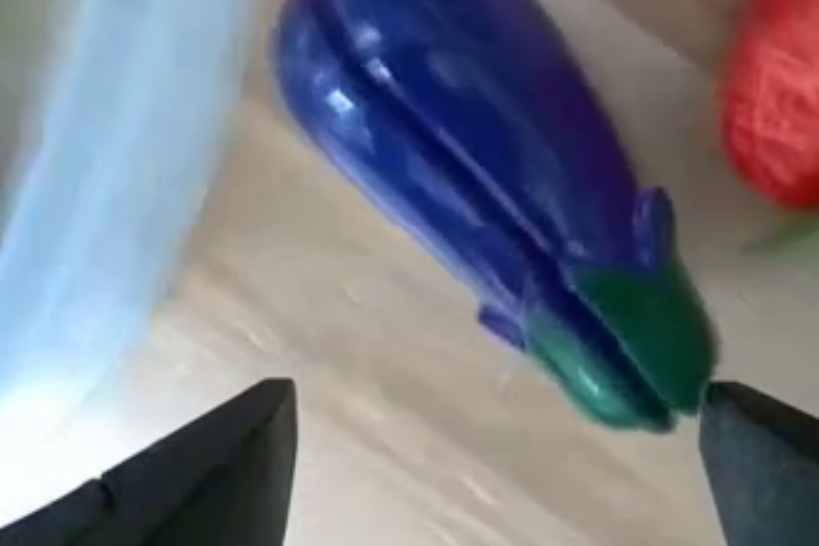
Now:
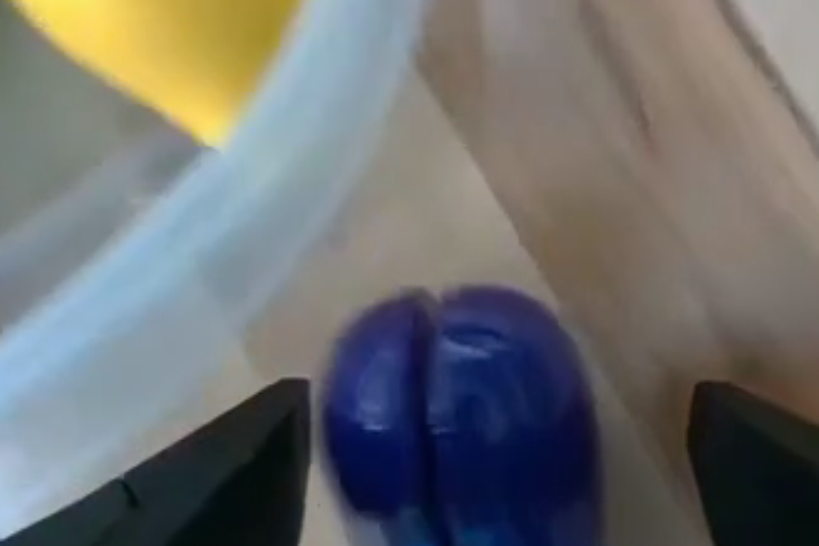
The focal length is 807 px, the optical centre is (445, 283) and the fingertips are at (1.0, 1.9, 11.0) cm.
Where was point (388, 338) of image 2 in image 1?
[300, 22]
